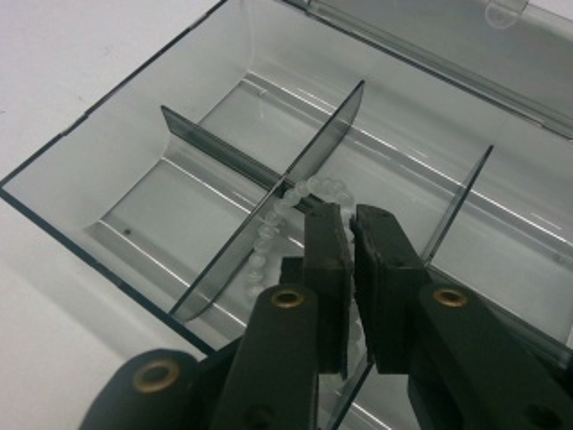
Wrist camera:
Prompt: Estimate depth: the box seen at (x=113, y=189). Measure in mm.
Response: 162

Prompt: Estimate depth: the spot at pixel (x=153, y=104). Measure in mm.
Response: 156

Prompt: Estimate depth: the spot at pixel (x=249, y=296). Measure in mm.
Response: 148

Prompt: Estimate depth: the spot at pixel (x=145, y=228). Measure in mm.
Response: 163

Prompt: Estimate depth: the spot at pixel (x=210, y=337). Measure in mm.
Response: 143

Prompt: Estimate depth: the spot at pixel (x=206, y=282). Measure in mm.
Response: 135

